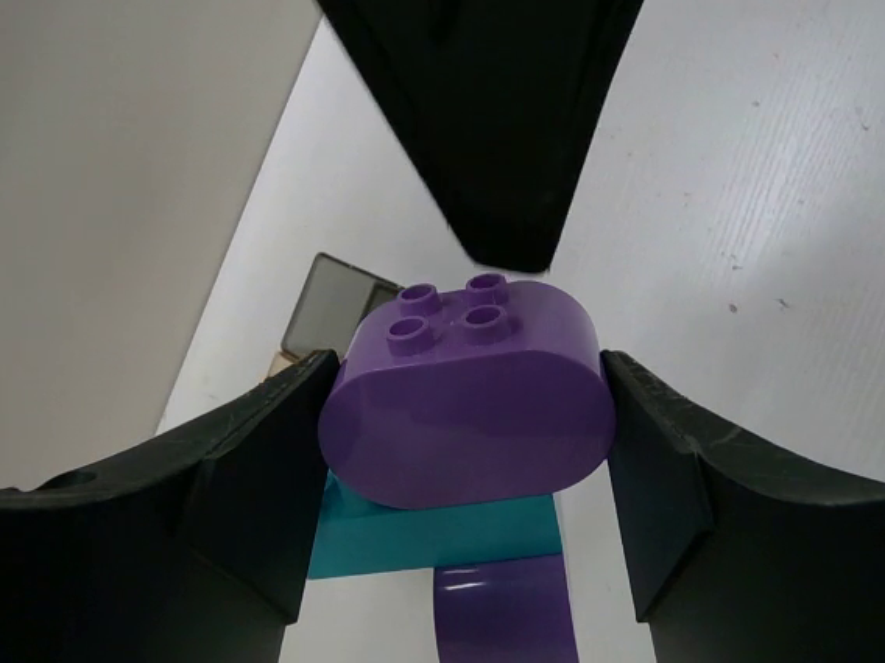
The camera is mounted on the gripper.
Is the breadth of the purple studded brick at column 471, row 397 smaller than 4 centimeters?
No
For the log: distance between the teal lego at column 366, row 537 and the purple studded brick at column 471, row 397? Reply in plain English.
4.7 centimeters or so.
